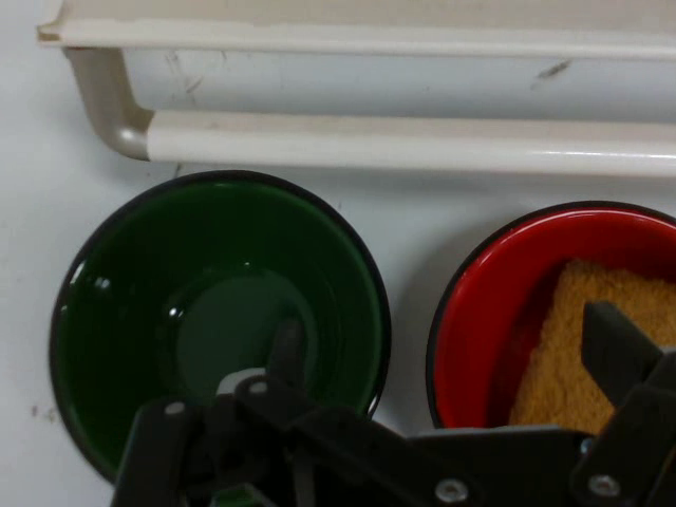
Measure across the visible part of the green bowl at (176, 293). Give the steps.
Physical size ≈ 15.5 cm
Opposite edges: (50, 354), (376, 269)
Apparent size = √((376 − 50)² + (354 − 269)²) = 337 px
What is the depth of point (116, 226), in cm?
30.5
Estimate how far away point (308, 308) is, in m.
0.344
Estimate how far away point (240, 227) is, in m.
0.328
